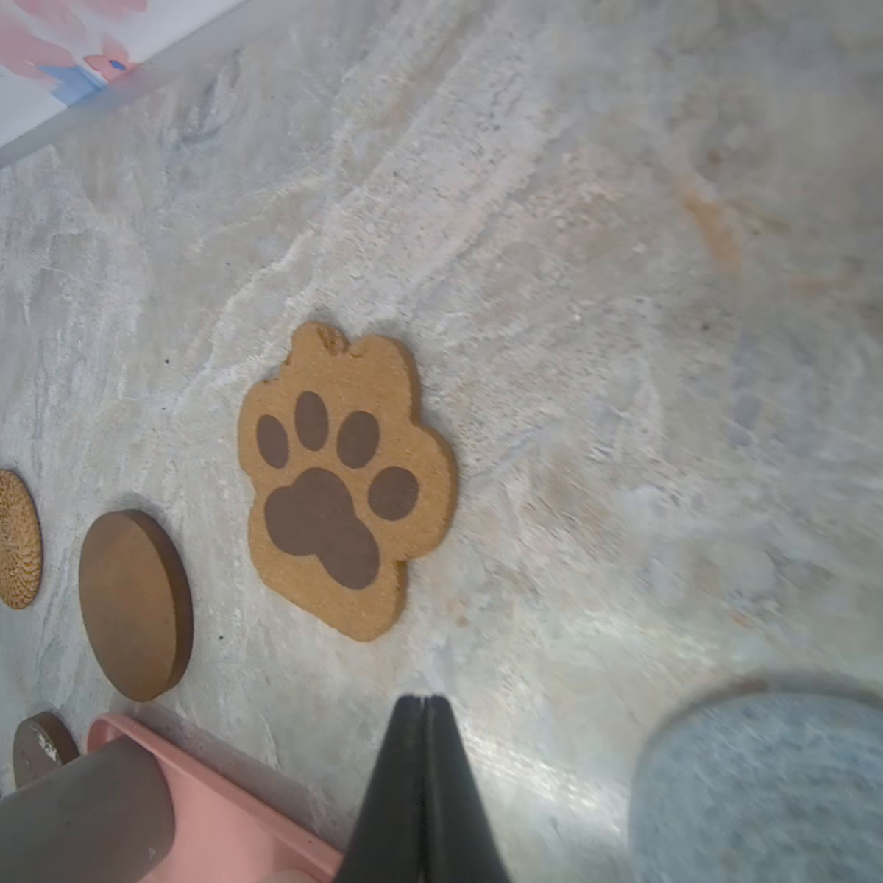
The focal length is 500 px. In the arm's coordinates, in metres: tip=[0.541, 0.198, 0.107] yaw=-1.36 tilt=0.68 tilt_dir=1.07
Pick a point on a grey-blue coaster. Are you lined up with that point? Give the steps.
Grey-blue coaster: at (785, 786)
Spot straight below the gripper: (552, 587)
Gap right in the image ≈ 0.065 m
Gap up in the image ≈ -0.040 m
Image right, in the arm's axes = (cos(yaw), sin(yaw)) = (cos(-1.36), sin(-1.36)) = (0.209, -0.978)
Image up, in the arm's axes = (-sin(yaw), cos(yaw)) = (0.978, 0.209)
Move = gap right × image right + gap up × image up = 0.065 × (0.209, -0.978) + (-0.040) × (0.978, 0.209) = (-0.026, -0.072) m
New position = tip + move = (0.541, 0.198) + (-0.026, -0.072) = (0.515, 0.126) m
Length of the move = √((-0.026)² + (-0.072)²) = 0.077 m
Lined up (within 0.02 m)? 0.077 ≥ 0.02, so no
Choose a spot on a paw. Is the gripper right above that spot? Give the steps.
Paw: at (349, 470)
Spot straight below the gripper: (552, 587)
Gap right in the image ≈ -0.084 m
Gap up in the image ≈ 0.034 m
Image right, in the arm's axes = (cos(yaw), sin(yaw)) = (cos(-1.36), sin(-1.36)) = (0.209, -0.978)
Image up, in the arm's axes = (-sin(yaw), cos(yaw)) = (0.978, 0.209)
Move = gap right × image right + gap up × image up = -0.084 × (0.209, -0.978) + 0.034 × (0.978, 0.209) = (0.016, 0.089) m
New position = tip + move = (0.541, 0.198) + (0.016, 0.089) = (0.557, 0.287) m
Length of the move = √(0.016² + 0.089²) = 0.090 m
Lined up (within 0.02 m)? 0.090 ≥ 0.02, so no
